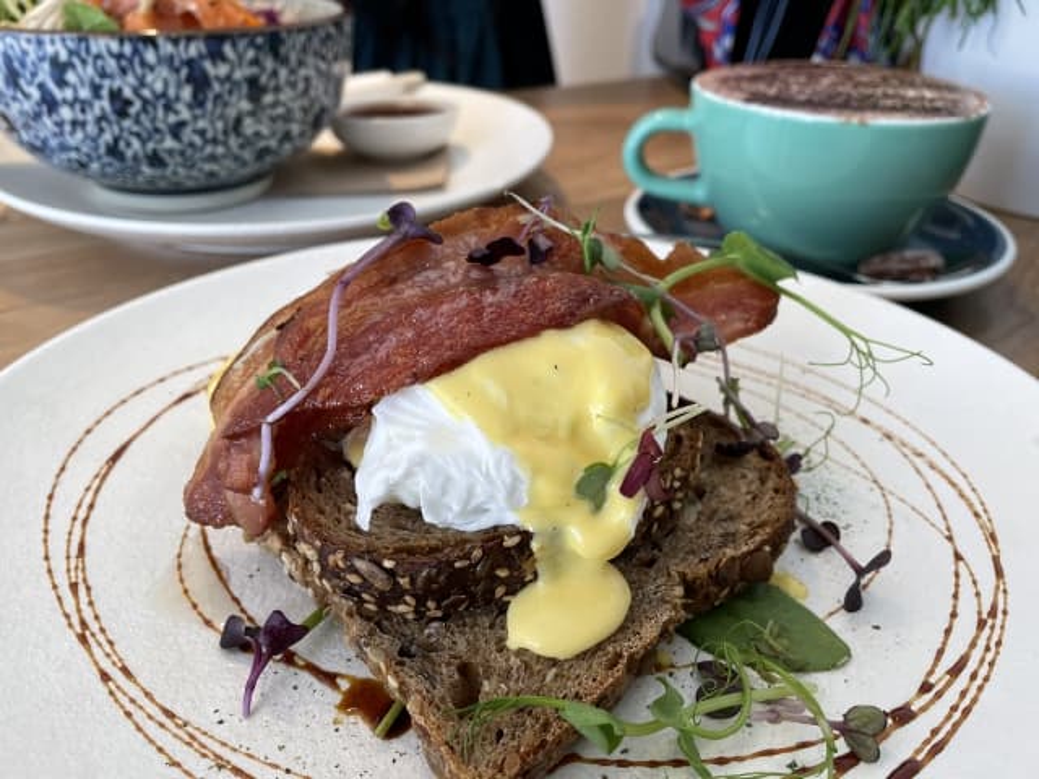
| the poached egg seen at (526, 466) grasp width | 78 mm |
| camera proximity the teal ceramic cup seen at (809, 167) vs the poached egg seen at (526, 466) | the poached egg |
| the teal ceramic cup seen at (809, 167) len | 123 mm |
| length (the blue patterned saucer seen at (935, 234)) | 154 mm |
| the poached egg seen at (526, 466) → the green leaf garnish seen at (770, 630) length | 76 mm |
